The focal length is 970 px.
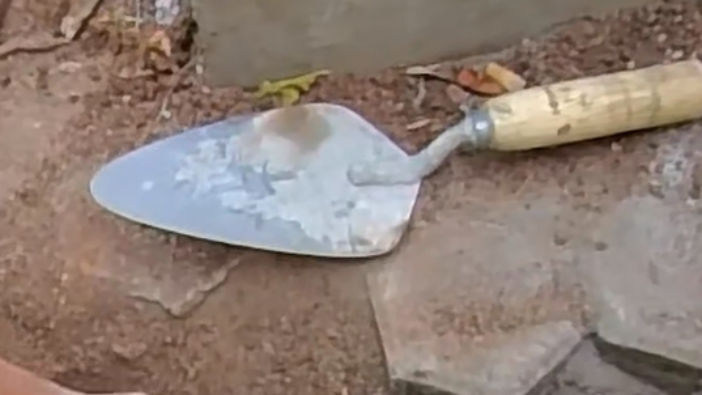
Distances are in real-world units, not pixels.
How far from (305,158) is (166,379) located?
0.135 metres

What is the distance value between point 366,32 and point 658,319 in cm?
21.0

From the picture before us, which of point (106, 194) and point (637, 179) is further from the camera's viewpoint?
point (637, 179)

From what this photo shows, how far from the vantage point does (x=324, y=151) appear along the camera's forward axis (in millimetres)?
514

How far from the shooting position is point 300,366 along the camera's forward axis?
505 mm

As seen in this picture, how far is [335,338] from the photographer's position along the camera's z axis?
0.504m

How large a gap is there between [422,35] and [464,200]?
94 millimetres

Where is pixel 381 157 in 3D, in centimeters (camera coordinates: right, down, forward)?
(1.6, -2.1, 52.4)

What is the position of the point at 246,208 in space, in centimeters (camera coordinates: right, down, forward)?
(-5.2, 0.5, 48.0)

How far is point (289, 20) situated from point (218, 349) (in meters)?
0.176

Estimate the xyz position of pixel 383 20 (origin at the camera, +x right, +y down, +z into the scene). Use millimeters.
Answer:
(17, -94, 519)

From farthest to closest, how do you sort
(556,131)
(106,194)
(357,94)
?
(357,94)
(556,131)
(106,194)

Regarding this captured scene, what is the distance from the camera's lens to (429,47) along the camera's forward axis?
548mm

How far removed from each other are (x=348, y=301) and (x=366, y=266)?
2.1 centimetres

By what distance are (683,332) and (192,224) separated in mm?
242

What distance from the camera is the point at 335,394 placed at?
0.500 metres

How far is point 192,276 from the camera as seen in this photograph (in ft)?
1.627

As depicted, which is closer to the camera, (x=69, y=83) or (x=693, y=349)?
(x=693, y=349)

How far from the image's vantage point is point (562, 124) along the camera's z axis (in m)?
0.495

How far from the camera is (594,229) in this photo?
507 mm

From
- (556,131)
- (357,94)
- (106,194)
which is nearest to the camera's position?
(106,194)

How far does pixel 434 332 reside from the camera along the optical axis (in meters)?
0.478

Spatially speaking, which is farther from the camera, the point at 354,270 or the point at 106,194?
the point at 354,270
